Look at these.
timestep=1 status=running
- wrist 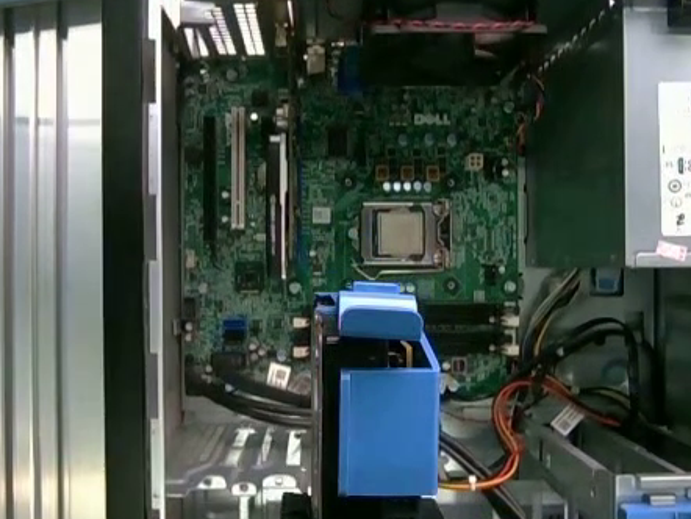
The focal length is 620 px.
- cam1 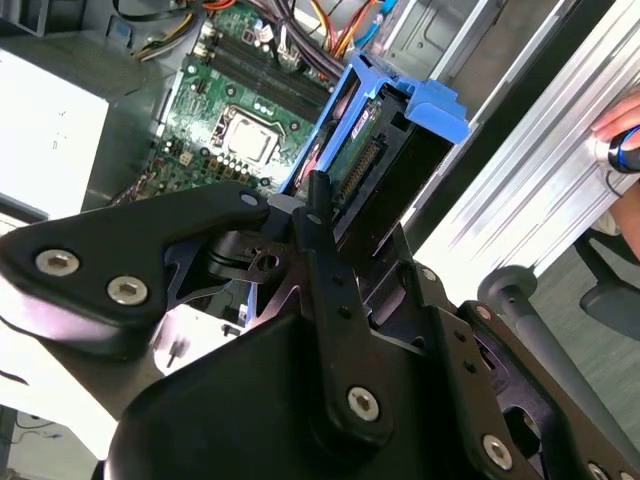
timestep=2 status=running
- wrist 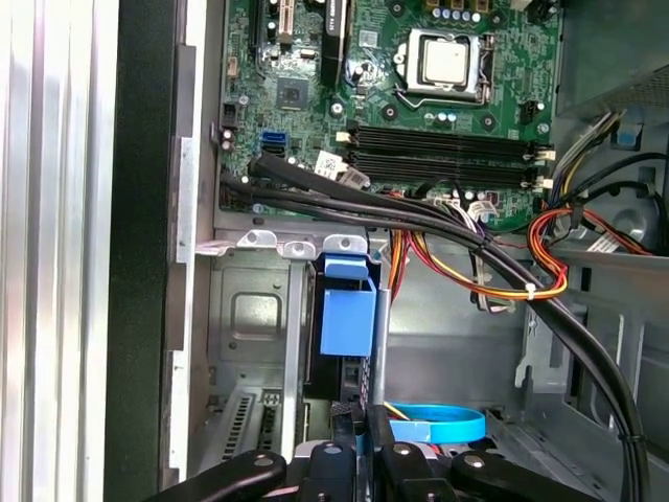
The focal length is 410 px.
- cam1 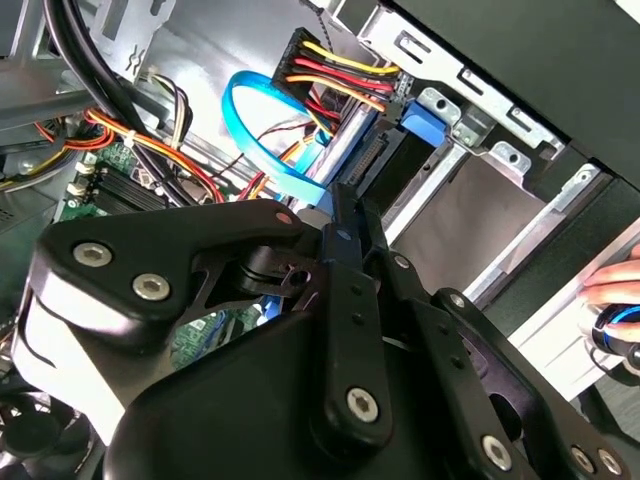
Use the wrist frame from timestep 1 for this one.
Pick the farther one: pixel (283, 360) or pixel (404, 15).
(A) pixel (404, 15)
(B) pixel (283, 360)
B
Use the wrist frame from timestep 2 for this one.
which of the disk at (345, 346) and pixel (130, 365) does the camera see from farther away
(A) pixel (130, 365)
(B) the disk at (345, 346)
B
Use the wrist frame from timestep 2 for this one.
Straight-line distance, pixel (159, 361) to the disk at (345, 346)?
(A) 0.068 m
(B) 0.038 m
A
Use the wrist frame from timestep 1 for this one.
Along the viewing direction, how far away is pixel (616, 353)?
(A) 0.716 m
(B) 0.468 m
B
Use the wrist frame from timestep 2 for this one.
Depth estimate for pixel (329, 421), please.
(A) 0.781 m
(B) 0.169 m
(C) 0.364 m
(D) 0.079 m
B
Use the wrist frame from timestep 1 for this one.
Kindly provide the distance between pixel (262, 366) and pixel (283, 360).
0.016 m
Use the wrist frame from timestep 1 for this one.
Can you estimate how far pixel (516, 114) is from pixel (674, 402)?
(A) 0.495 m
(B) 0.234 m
B
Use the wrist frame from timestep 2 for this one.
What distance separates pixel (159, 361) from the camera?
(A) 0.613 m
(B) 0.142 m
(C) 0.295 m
B
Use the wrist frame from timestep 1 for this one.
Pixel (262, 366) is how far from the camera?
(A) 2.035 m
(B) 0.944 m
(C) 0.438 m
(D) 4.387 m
C
